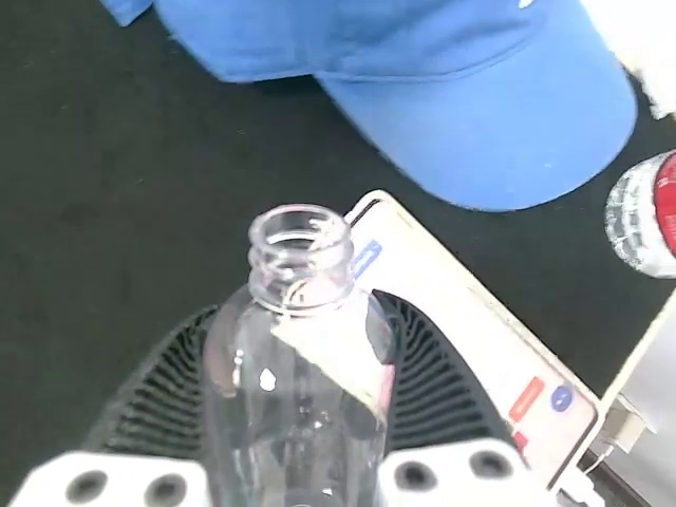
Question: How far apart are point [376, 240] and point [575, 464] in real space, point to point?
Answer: around 14.0 cm

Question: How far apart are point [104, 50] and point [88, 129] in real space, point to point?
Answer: around 3.9 cm

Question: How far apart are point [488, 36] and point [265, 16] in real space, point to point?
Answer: around 9.0 cm

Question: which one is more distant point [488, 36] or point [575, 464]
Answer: point [575, 464]

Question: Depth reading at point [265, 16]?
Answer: around 19.1 cm

